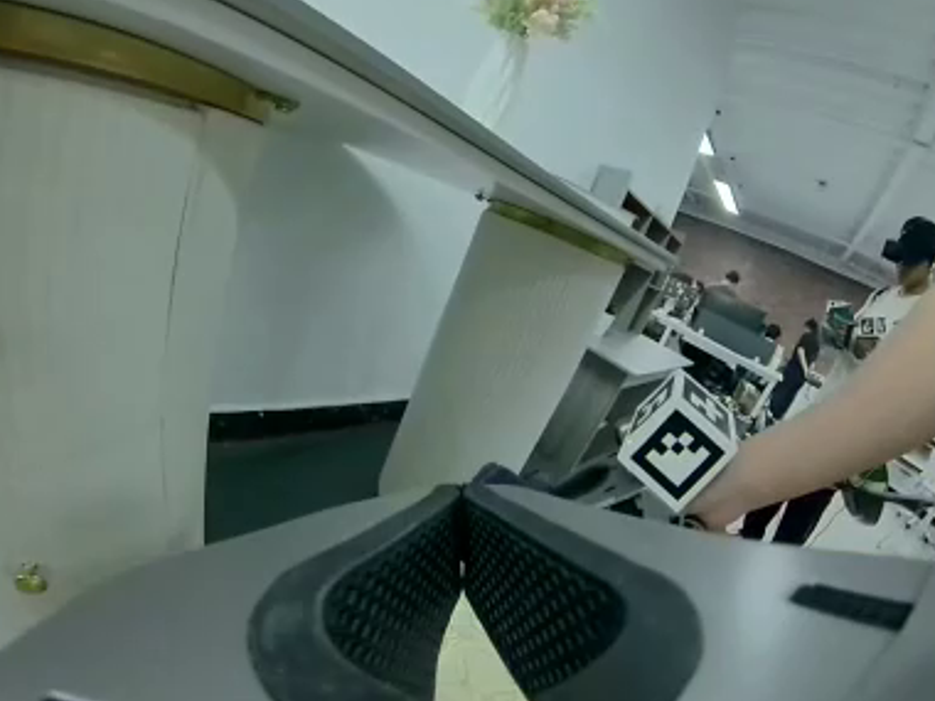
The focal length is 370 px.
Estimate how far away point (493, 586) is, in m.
0.083
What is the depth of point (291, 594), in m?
0.053
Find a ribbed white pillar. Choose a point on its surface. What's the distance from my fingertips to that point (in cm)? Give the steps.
Where the fingertips would meet: pixel (484, 481), depth ≈ 11.0 cm
Ribbed white pillar: pixel (527, 298), depth ≈ 57.9 cm
Forward = object depth − fingertip depth = 57.9 − 11.0 = 46.9 cm
Right of the fingertips ≈ 10.0 cm
Down from the fingertips ≈ -7.1 cm
Total distance = √(forward² + right² + down²) = √(46.9² + 10.0² + (-7.1)²) = 48.5 cm
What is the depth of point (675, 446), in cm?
24.3
